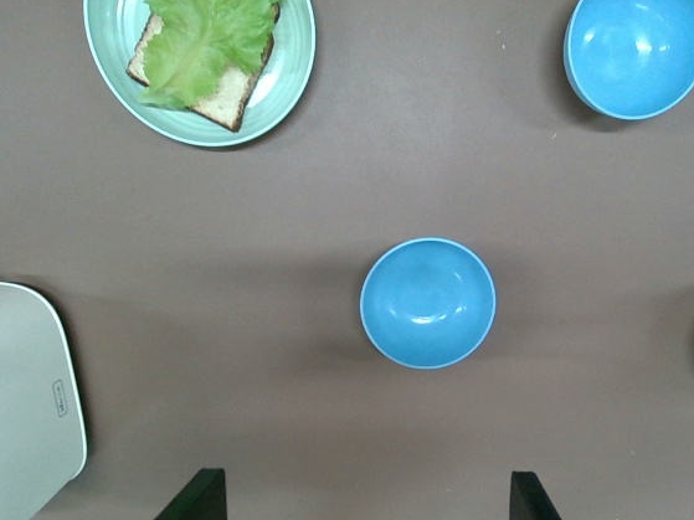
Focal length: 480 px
**Question:** To pick up the blue bowl, how wide is it across? Answer in a sentence.
**Answer:** The width of the blue bowl is 137 millimetres.

**Question:** What's the distance from my viewpoint to the blue bowl? Answer in a sentence.
**Answer:** From where the picture was taken, the blue bowl is about 522 millimetres away.

